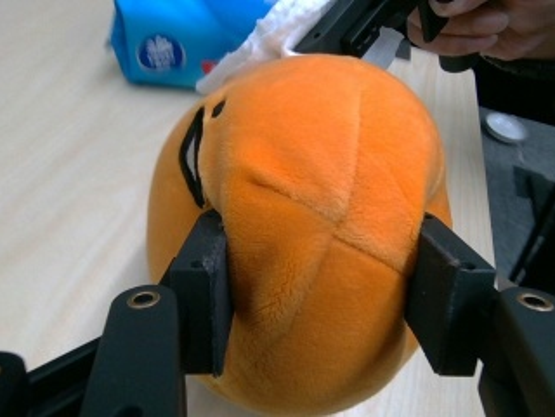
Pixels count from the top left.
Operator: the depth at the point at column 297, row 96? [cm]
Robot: 8.5 centimeters
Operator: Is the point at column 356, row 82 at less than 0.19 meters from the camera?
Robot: yes
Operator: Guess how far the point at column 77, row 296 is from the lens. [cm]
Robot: 18.9 centimeters
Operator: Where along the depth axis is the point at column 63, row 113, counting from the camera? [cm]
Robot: 27.7 centimeters
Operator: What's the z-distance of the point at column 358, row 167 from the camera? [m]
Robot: 0.078 meters
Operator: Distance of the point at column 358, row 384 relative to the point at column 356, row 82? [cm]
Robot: 6.9 centimeters
